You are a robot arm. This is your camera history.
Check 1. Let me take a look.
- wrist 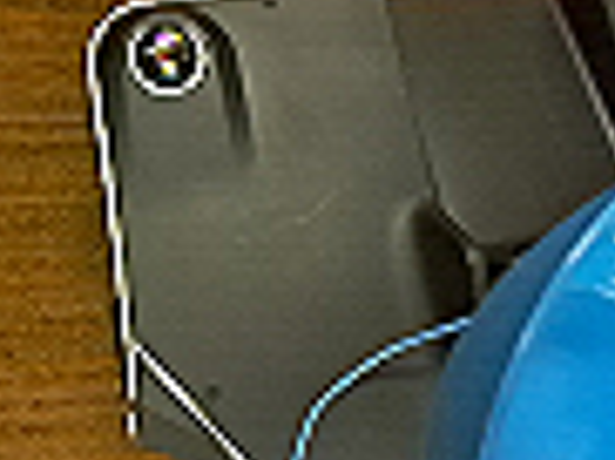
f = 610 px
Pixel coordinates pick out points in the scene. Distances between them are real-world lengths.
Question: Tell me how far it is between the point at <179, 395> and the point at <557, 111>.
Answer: approximately 15.5 inches

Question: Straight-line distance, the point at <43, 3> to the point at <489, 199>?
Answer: approximately 18.7 inches

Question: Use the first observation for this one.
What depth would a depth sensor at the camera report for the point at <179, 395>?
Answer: approximately 15.5 inches

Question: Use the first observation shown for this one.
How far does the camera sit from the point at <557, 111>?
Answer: approximately 21.1 inches

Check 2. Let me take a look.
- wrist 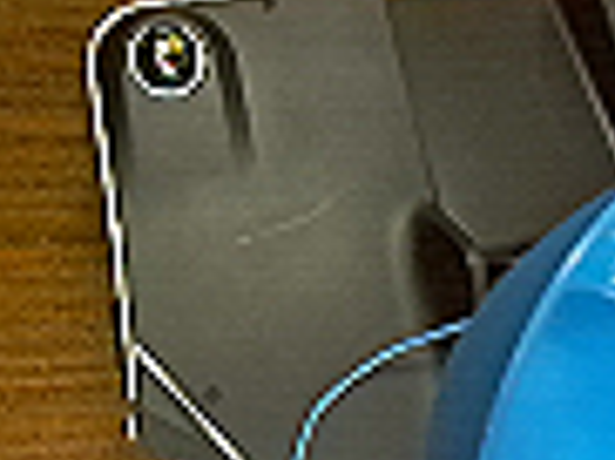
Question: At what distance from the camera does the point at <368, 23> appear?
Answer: approximately 19.0 inches

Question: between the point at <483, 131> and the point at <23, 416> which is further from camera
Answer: the point at <23, 416>

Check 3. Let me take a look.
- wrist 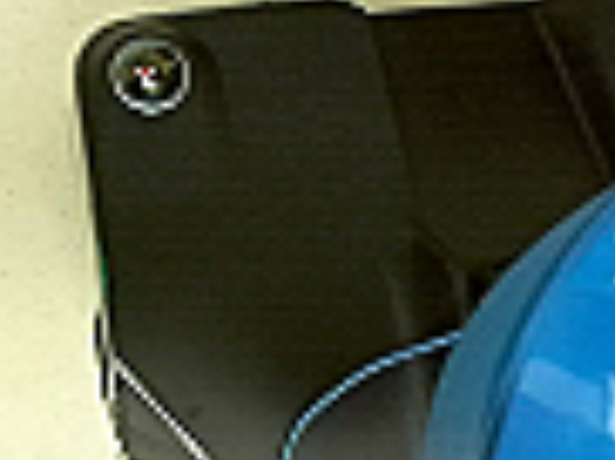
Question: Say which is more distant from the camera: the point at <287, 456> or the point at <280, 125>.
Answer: the point at <280, 125>

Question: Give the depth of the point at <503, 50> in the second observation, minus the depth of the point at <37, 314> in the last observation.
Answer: -5.9 inches

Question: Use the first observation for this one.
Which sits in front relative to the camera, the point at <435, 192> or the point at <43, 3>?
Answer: the point at <435, 192>

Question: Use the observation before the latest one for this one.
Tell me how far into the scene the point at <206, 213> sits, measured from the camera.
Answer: approximately 16.4 inches

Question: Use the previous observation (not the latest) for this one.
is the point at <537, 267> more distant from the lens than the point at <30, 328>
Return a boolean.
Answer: false

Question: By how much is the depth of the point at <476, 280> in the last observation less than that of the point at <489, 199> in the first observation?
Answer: 3.2 inches

